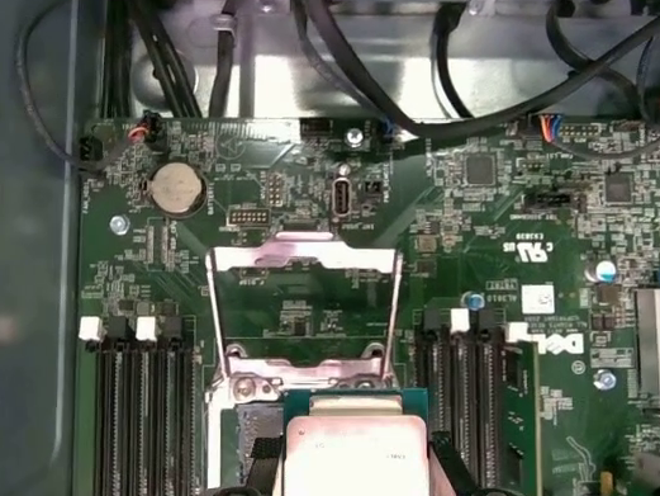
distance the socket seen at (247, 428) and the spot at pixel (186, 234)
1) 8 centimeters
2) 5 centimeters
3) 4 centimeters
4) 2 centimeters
1
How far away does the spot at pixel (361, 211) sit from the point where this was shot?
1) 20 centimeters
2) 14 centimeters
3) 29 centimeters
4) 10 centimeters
1
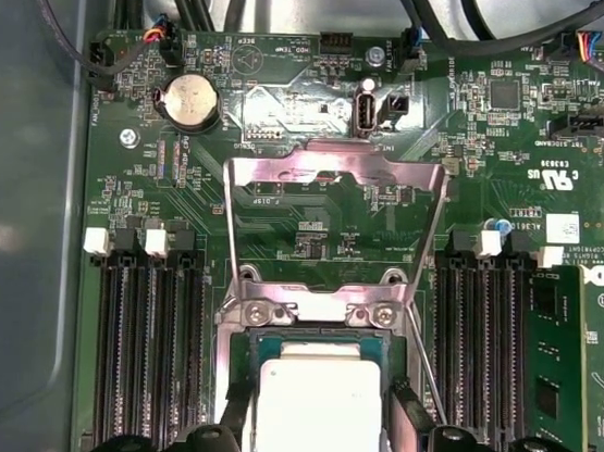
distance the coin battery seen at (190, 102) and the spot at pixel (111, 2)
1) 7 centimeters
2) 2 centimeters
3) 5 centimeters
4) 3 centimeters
1
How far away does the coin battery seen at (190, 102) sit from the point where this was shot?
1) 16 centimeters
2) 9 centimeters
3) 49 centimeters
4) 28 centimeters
1
